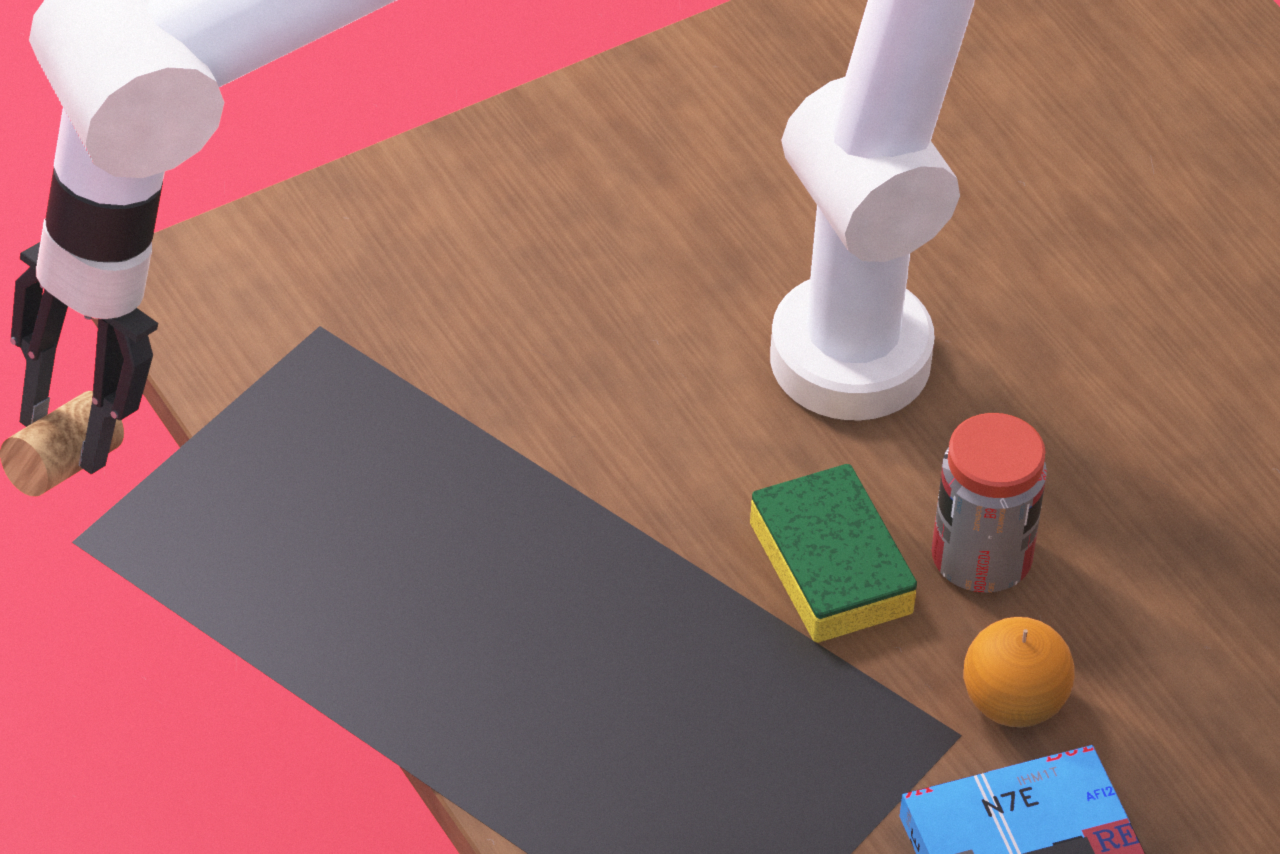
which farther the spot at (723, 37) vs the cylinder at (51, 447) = spot at (723, 37)
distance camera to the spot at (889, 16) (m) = 2.6
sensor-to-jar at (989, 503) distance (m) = 2.7
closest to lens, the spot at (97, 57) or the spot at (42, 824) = spot at (97, 57)
